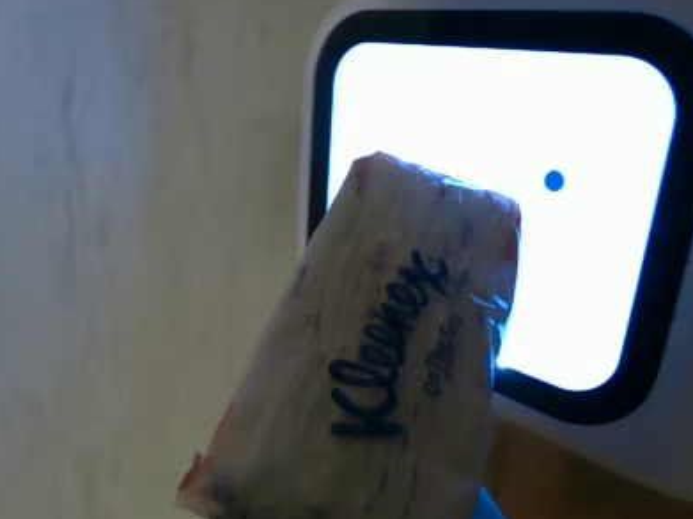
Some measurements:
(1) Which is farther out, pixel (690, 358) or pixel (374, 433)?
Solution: Pixel (690, 358).
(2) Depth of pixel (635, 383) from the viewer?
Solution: 10.0 cm.
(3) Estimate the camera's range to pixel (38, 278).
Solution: 18.1 cm.
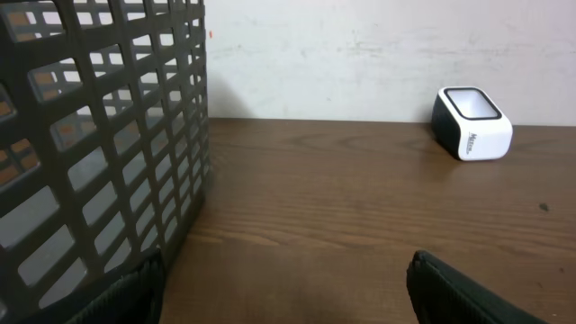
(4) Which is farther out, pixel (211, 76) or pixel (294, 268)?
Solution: Pixel (211, 76).
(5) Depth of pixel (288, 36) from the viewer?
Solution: 54.0 cm.
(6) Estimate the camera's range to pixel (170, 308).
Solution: 25.8 cm.
